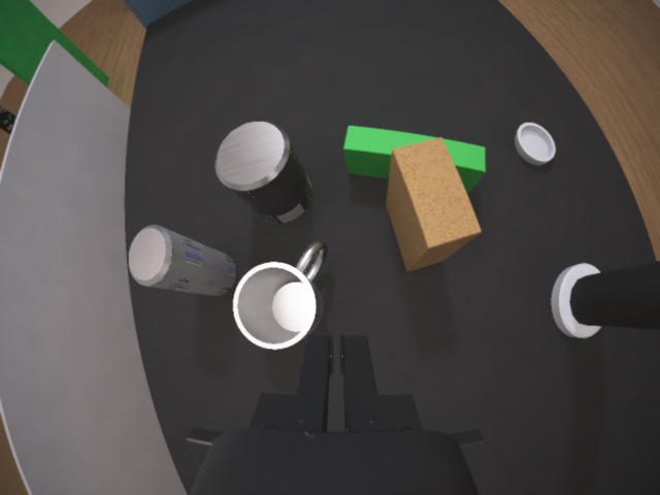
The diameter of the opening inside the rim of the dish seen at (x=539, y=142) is 2 inches.
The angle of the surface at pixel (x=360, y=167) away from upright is 0°.
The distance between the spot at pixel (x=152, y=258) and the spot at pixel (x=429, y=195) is 9 inches.
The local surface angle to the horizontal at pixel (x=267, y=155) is 0°.
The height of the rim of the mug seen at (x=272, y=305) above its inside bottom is 3 inches.
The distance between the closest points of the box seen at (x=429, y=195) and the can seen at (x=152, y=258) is 7 inches.
